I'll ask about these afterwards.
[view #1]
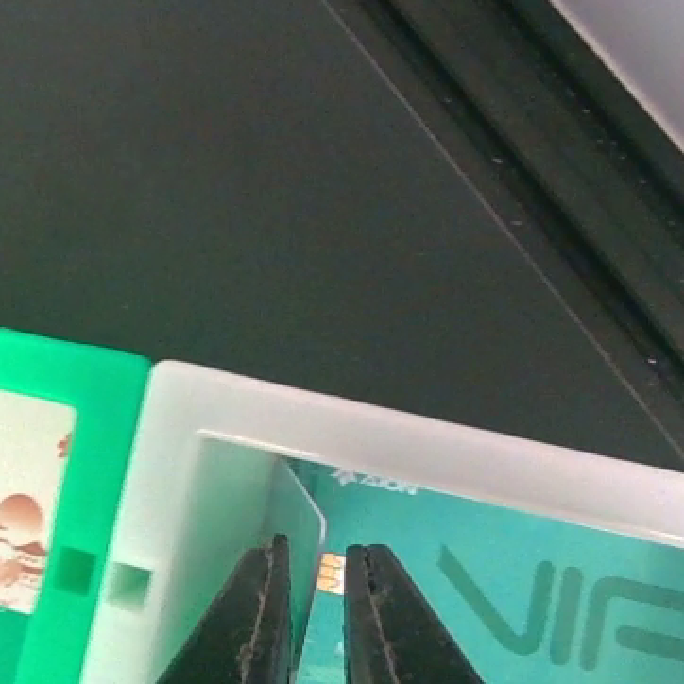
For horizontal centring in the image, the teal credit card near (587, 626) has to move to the left.
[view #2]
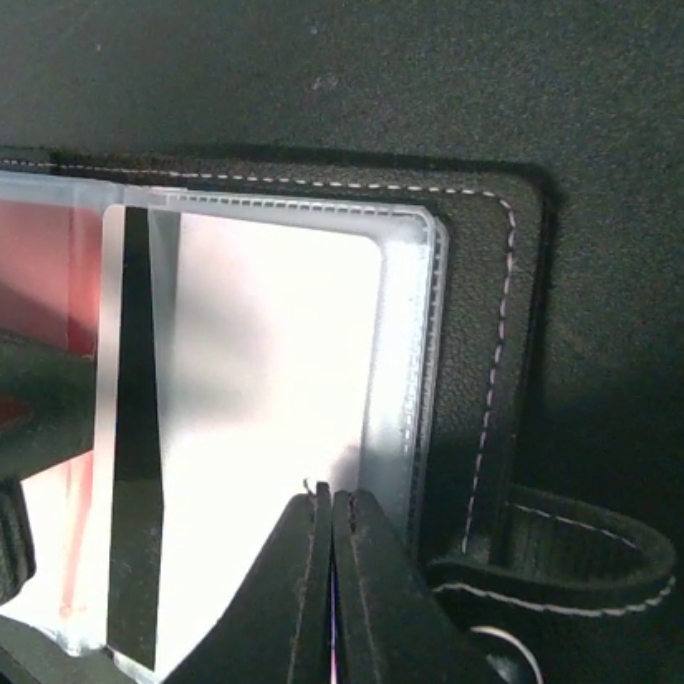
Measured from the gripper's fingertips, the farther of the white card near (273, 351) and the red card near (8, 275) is the red card.
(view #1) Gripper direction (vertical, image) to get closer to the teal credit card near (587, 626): down.
